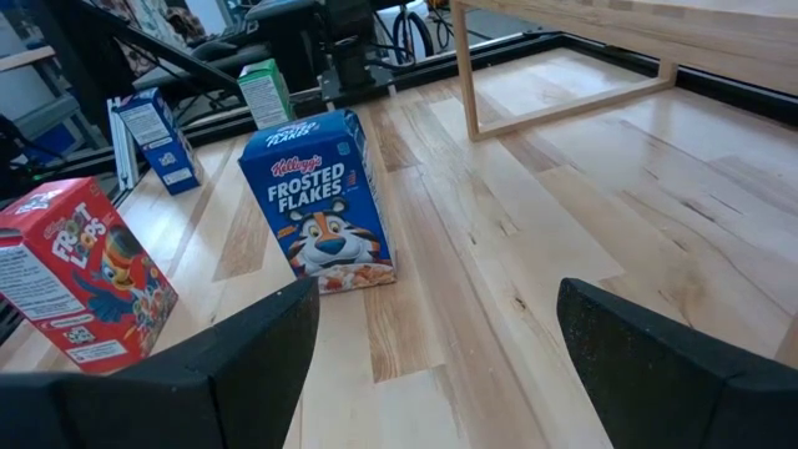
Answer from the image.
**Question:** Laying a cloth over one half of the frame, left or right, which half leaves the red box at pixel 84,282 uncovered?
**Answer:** right

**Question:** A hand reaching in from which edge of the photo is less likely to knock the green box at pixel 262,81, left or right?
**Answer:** right

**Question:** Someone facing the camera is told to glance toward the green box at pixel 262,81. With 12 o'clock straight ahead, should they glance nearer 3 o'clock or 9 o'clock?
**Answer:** 3 o'clock

